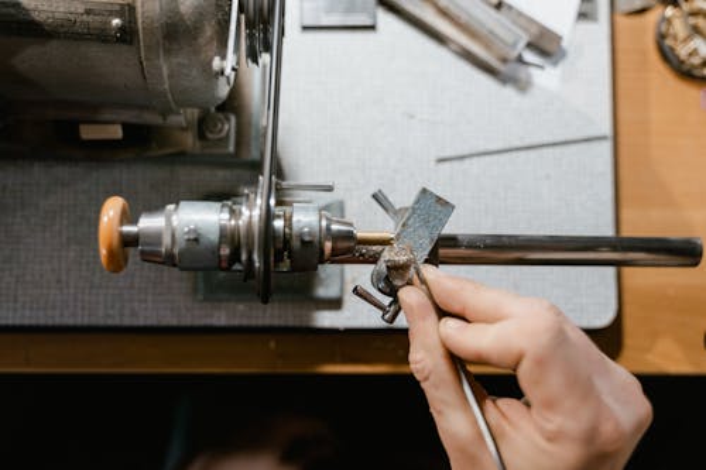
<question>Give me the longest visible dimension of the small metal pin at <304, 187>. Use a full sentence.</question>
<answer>The maximum extent of the small metal pin at <304, 187> is roughly 0.034m.</answer>
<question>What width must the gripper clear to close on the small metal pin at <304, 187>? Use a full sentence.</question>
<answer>The physical width of the small metal pin at <304, 187> comes out to 0.004m.</answer>
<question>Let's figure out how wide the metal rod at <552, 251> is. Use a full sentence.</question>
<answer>The real width of the metal rod at <552, 251> is roughly 0.016m.</answer>
